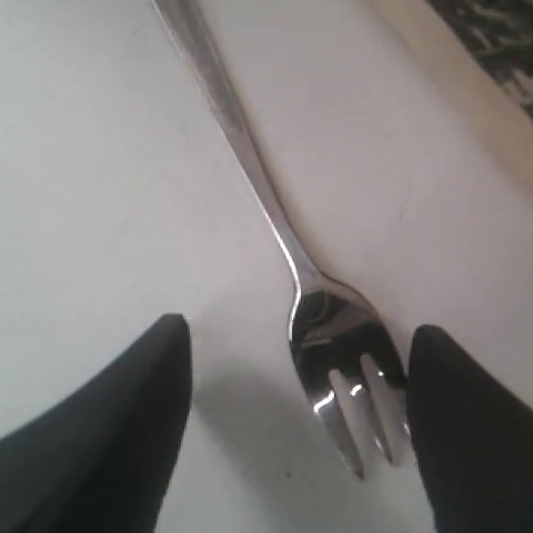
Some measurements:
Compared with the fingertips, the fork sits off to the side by 0.8 cm to the right.
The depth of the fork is 13.4 cm.
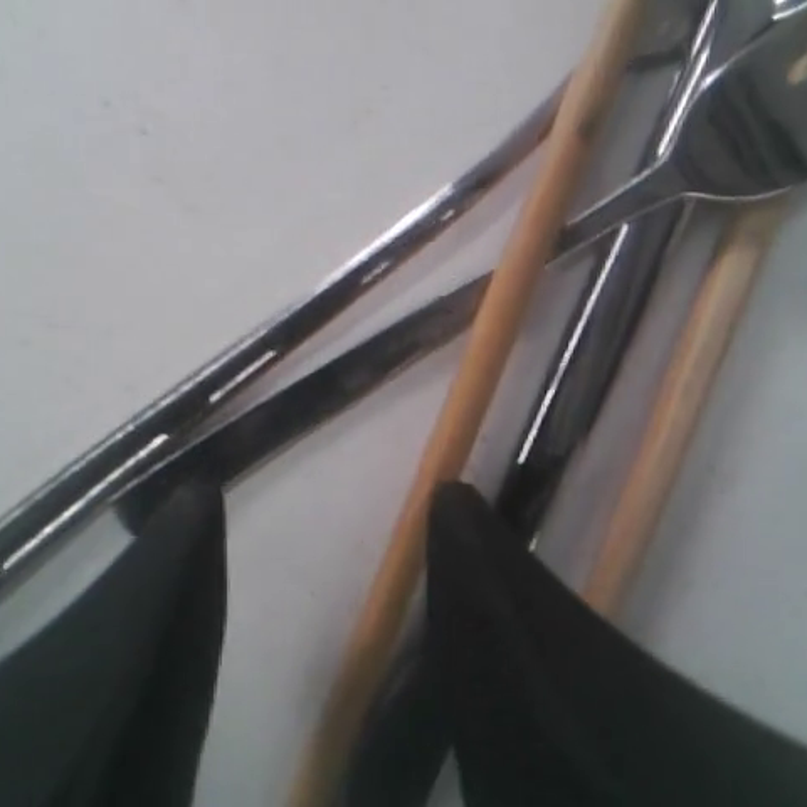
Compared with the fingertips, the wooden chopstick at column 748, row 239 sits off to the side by 7.5 cm to the right.
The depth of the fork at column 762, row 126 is 13.8 cm.
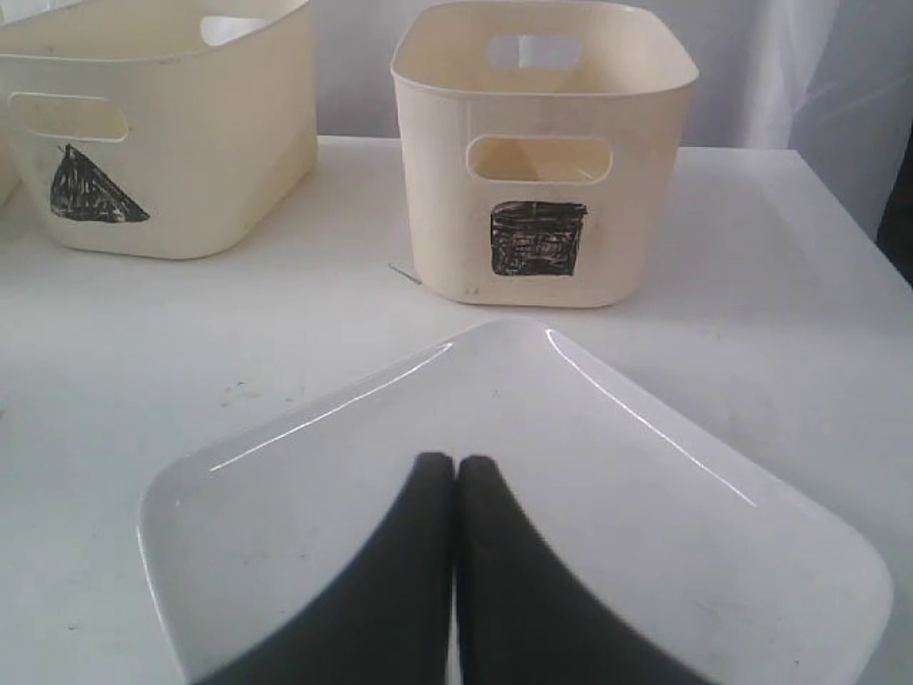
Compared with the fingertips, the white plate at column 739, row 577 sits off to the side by 12.1 cm to the right.
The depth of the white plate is 29.7 cm.
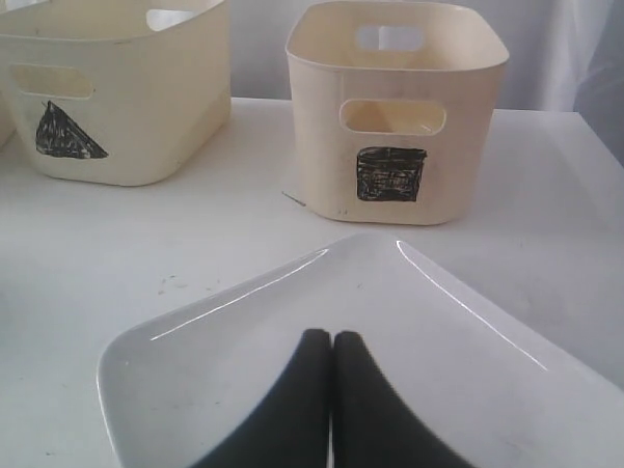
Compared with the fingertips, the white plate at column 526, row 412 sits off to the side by 11.7 cm to the right.
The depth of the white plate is 30.2 cm.
